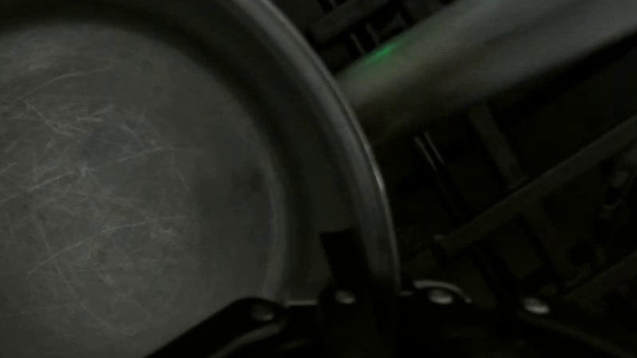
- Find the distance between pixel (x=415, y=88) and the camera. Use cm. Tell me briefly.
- Relative to the camera, pixel (x=415, y=88) sits at a depth of 13.9cm.
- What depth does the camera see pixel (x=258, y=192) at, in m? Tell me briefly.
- From the viewpoint of this photo, pixel (x=258, y=192) is 0.224m away.
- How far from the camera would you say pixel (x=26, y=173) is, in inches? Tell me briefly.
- The camera is separated from pixel (x=26, y=173) by 8.3in.
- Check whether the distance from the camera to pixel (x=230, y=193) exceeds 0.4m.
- no
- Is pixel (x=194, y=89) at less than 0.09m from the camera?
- no
